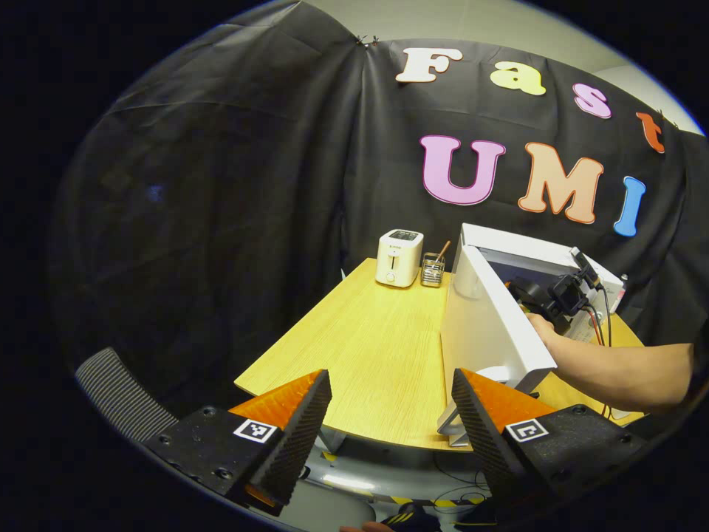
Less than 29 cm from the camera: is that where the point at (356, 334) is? No.
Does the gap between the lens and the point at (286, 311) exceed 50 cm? Yes.
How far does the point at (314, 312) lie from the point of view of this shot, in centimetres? 56.1 cm.
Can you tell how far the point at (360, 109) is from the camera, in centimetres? 74.9 cm.
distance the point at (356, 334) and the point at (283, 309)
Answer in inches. 15.4 in.
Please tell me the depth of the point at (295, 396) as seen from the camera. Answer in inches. 4.0 in.
